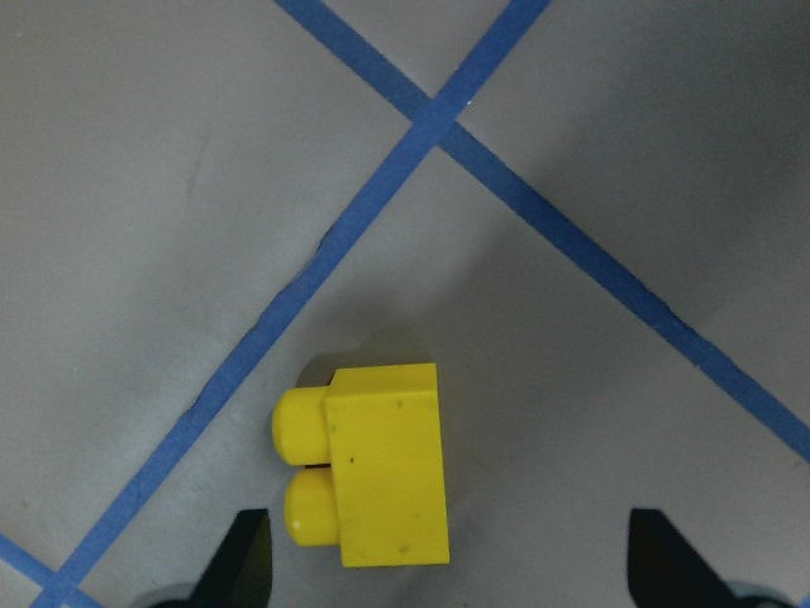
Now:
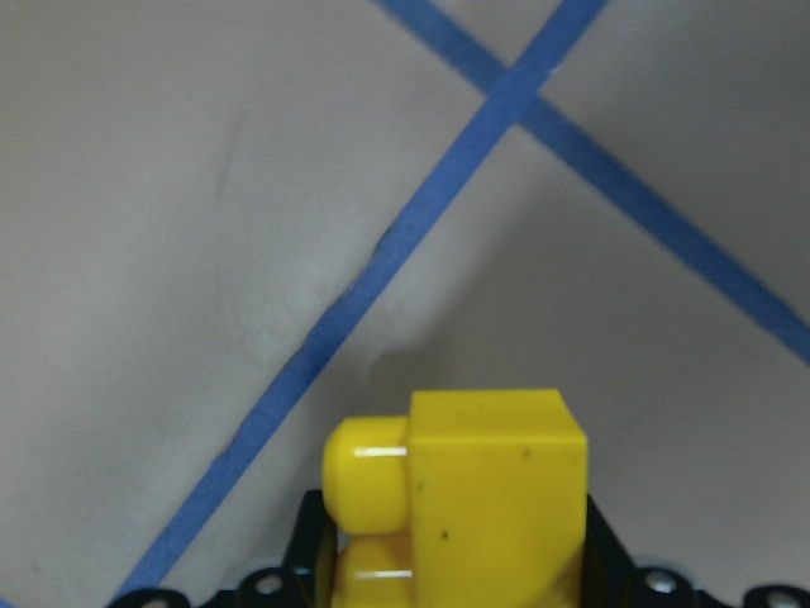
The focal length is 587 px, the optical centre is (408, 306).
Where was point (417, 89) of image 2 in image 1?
[356, 113]
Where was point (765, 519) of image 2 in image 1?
[640, 482]
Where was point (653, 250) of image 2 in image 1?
[549, 254]
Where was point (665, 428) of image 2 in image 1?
[557, 402]
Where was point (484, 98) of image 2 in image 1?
[410, 123]
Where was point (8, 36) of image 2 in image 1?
[14, 54]
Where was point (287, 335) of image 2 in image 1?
[244, 313]
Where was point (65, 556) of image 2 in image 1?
[51, 495]
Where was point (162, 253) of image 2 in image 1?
[140, 241]
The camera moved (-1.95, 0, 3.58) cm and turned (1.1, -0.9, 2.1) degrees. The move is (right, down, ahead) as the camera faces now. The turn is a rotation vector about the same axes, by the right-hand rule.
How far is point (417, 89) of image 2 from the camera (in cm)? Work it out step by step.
Same point in image 1: (356, 113)
Lens distortion: small
With the camera's turn undone = (356, 113) rotated by (-1.1, 0.9, -2.1) degrees = (359, 128)
Shift in x = 359 - 417 = -58 px
Pixels from centre = 359 - 408 = -49 px
Depth = (focal length · move right - pixels from centre · move ahead) / shift = (587 · (-1.95) - (-49) · 3.58) / (-58) = (-1144.65 - (-175.42)) / (-58) = -969.23 / (-58) = 16.7 cm
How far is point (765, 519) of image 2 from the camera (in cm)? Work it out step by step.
Same point in image 1: (640, 482)
Lens distortion: small
With the camera's turn undone = (640, 482) rotated by (-1.1, 0.9, -2.1) degrees = (659, 487)
Shift in x = 659 - 765 = -106 px
Pixels from centre = 659 - 408 = 251 px
Depth = (focal length · move right - pixels from centre · move ahead) / shift = (587 · (-1.95) - 251 · 3.58) / (-106) = (-1144.65 - 898.58) / (-106) = -2043.23 / (-106) = 19.3 cm
